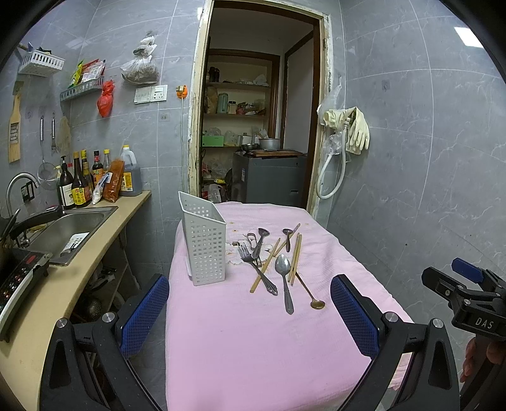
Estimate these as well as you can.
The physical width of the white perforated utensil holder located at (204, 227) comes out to 0.07 m.
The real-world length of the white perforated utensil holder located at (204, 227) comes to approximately 0.18 m.
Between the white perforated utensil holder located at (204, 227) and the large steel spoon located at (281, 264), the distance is 0.21 m.
